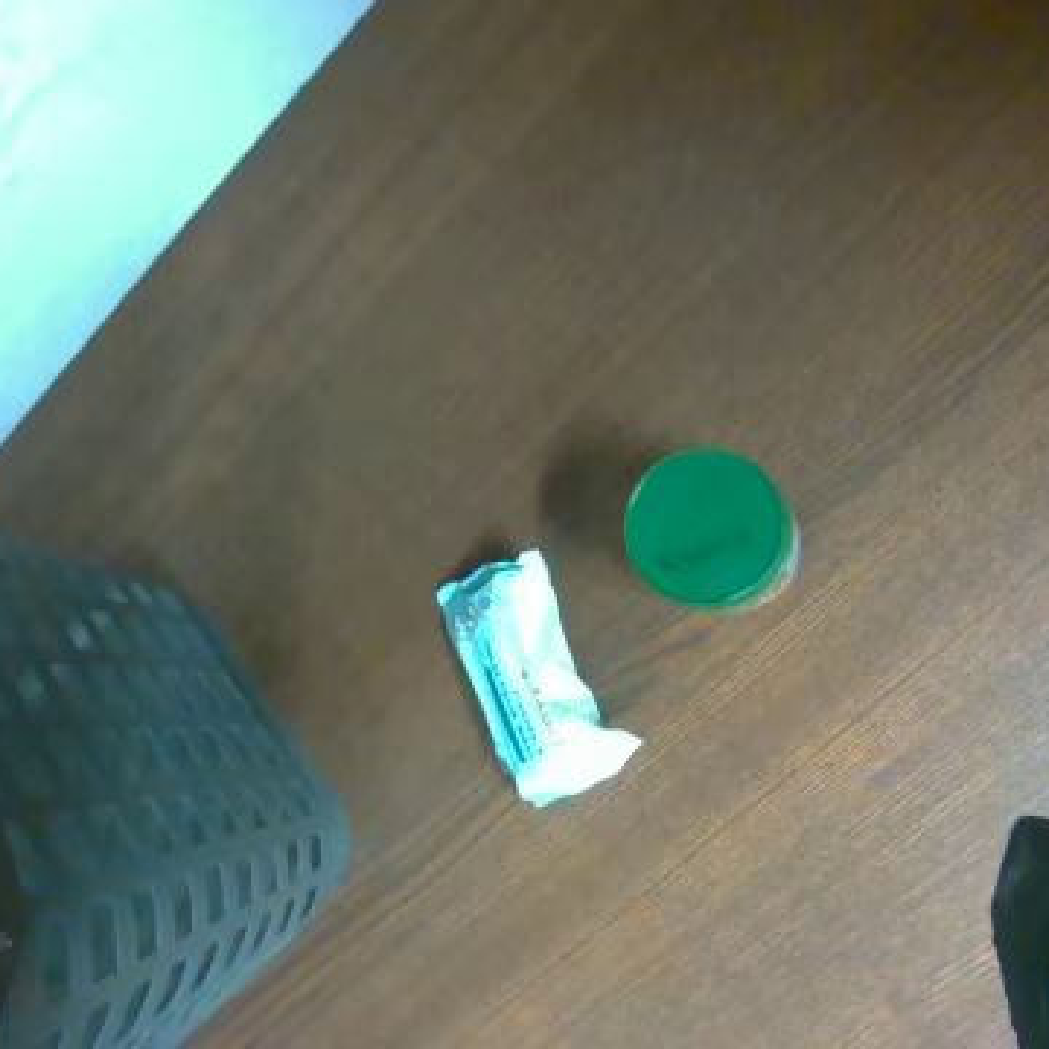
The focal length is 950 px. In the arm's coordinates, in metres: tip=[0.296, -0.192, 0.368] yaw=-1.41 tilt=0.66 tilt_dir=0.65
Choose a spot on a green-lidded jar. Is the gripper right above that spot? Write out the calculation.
Green-lidded jar: pixel (709, 528)
Where the gripper would land: (794, 705)
Gap right in the image ≈ -0.025 m
Gap up in the image ≈ 0.075 m
Image right, in the arm's axes = (cos(yaw), sin(yaw)) = (cos(-1.41), sin(-1.41)) = (0.160, -0.987)
Image up, in the arm's axes = (-sin(yaw), cos(yaw)) = (0.987, 0.160)
Move = gap right · image right + gap up · image up = -0.025 · (0.160, -0.987) + 0.075 · (0.987, 0.160) = (0.070, 0.037) m
Goal = tip + move = (0.296, -0.192) + (0.070, 0.037) = (0.366, -0.155) m
Distance to move = √(0.070² + 0.037²) = 0.079 m
Lined up (within 0.02 m)? 0.079 ≥ 0.02, so no
